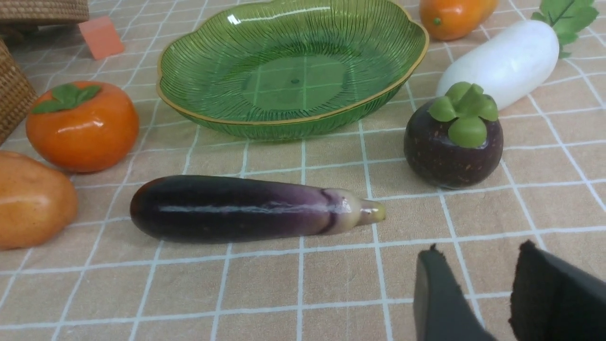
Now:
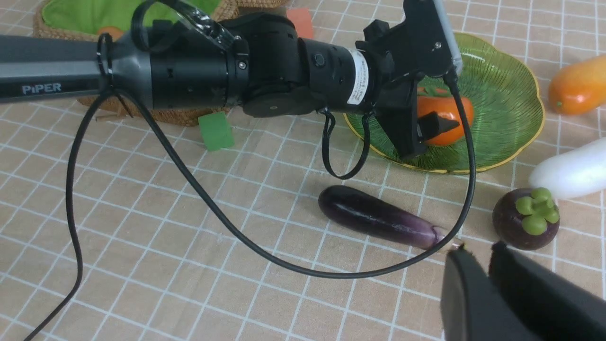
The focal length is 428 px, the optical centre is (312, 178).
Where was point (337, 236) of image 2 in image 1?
[177, 263]
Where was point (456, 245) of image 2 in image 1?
[368, 210]
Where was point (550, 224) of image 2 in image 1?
[489, 124]
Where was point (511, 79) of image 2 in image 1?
[374, 23]
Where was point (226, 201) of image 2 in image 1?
out of view
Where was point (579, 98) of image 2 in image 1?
[457, 10]
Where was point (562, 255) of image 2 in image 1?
[522, 179]
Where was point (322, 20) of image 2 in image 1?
[136, 33]
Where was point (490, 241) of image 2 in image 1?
[417, 194]
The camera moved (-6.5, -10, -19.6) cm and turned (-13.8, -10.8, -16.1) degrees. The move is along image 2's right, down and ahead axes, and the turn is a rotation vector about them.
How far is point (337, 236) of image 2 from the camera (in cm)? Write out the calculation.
Match in image 1: (177, 263)
Lens distortion: small
With the camera's turn undone = (177, 263) rotated by (13.8, 10.8, 16.1) degrees = (259, 131)
Parallax in y = 131 - 236 = -105 px
Pixels from centre = 131 - 178 = -47 px
Depth = (focal length * move down - pixels from centre * move ahead) / parallax = (428 * (-10) - (-47) * (-19.6)) / (-105) = (-4280 - 921.2) / (-105) = -5201.2 / (-105) = 49.5 cm
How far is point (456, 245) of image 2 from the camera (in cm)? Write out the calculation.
Match in image 1: (368, 210)
Lens distortion: small
With the camera's turn undone = (368, 210) rotated by (13.8, 10.8, 16.1) degrees = (456, 133)
Parallax in y = 133 - 245 = -112 px
Pixels from centre = 133 - 178 = -45 px
Depth = (focal length * move down - pixels from centre * move ahead) / parallax = (428 * (-10) - (-45) * (-19.6)) / (-112) = (-4280 - 882) / (-112) = -5162 / (-112) = 46.1 cm
